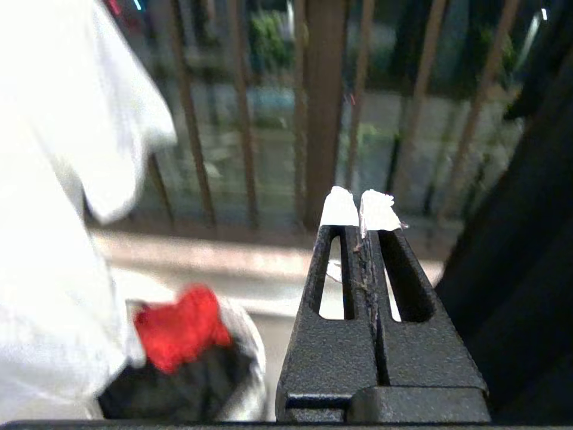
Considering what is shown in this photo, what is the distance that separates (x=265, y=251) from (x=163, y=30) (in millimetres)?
610

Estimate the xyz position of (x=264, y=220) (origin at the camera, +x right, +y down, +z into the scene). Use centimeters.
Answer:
(-6.2, 1.5, 115.1)

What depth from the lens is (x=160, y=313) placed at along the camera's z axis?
0.898 m

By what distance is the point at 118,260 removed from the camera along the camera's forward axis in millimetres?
1269

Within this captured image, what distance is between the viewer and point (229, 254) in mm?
1142

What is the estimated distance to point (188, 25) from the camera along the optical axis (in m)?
0.839

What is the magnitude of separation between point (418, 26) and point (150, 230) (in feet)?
3.042

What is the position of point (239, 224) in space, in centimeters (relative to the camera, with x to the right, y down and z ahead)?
(-13.6, 3.0, 117.4)

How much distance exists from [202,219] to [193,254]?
0.110 metres

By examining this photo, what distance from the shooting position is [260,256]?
1134 mm

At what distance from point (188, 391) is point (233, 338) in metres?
0.146

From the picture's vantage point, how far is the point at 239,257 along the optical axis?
113.4 cm

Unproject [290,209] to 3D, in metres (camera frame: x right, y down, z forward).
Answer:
(0.014, -0.016, 1.136)

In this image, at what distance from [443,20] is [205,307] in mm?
792

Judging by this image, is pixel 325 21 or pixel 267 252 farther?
pixel 267 252

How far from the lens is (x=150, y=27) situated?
0.860 m

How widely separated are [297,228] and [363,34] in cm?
55.9

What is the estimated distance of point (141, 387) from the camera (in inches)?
32.27

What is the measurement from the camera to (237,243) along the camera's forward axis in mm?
1158
